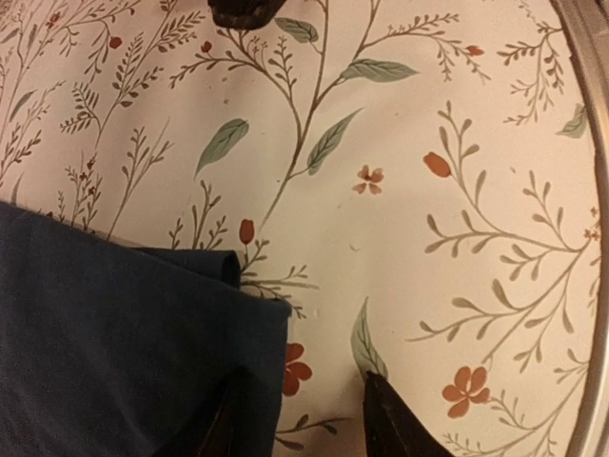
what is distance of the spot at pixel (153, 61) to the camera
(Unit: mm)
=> 129 mm
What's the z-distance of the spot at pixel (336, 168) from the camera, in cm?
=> 11.0 cm
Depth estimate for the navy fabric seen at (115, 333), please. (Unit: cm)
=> 9.2 cm
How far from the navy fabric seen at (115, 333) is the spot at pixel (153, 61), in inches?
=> 4.7 in
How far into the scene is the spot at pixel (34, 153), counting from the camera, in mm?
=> 129 mm
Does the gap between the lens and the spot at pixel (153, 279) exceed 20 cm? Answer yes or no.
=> no
